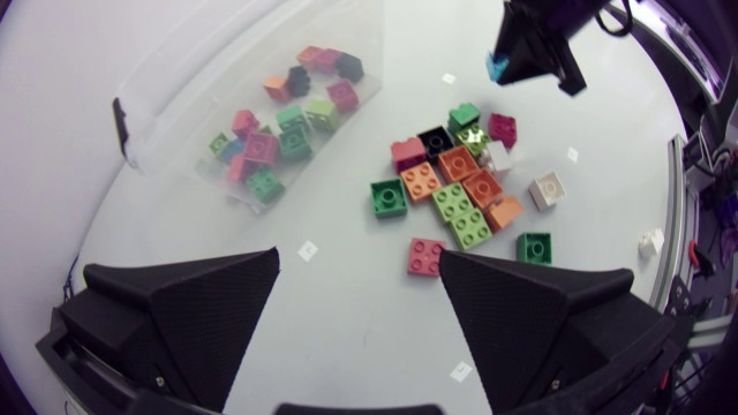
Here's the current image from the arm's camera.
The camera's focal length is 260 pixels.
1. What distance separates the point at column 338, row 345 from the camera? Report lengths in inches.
8.7 inches
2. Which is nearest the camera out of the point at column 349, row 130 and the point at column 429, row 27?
The point at column 349, row 130
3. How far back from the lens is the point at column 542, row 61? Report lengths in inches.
6.3 inches
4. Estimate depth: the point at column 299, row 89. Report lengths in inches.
8.2 inches
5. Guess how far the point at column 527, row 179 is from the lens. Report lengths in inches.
9.8 inches
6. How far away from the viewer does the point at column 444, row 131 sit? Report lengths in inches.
10.4 inches
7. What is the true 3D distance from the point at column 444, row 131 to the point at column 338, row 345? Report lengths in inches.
9.6 inches
